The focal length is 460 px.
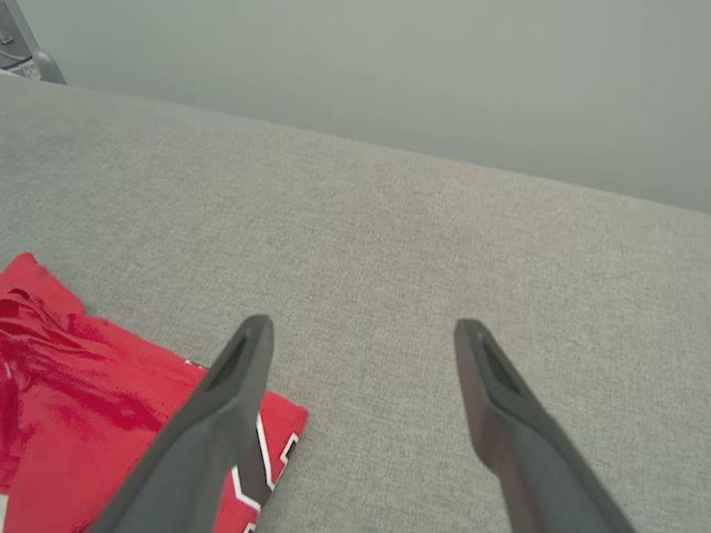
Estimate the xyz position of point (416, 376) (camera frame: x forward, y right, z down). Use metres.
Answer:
(0.274, 0.036, 0.066)

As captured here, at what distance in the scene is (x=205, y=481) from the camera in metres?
0.071

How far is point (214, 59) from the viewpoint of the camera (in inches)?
26.02

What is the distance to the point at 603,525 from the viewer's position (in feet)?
0.194

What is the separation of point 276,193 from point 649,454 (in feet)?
1.010

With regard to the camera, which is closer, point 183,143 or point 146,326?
point 146,326

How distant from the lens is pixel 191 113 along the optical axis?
18.33 inches

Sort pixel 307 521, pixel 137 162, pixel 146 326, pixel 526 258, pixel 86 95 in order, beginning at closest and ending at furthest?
1. pixel 307 521
2. pixel 146 326
3. pixel 526 258
4. pixel 137 162
5. pixel 86 95

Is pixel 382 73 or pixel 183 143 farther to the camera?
pixel 382 73

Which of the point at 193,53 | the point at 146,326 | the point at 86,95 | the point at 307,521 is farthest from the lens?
the point at 193,53

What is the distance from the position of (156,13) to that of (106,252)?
475mm

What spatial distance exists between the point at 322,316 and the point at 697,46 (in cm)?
46.6

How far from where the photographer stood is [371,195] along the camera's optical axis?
1.257 ft

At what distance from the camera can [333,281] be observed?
12.46 inches

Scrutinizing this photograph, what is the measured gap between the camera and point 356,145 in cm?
44.8

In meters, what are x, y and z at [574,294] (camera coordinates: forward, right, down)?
(0.323, 0.153, 0.020)

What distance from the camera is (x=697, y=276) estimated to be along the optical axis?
0.346 meters

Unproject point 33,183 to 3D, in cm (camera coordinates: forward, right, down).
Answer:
(36.9, -26.6, -6.9)

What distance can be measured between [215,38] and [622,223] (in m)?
0.557

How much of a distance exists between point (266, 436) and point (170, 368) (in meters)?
0.069

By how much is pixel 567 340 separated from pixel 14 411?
0.319 meters

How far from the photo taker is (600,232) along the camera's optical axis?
1.222 ft

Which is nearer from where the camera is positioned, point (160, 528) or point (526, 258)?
point (160, 528)
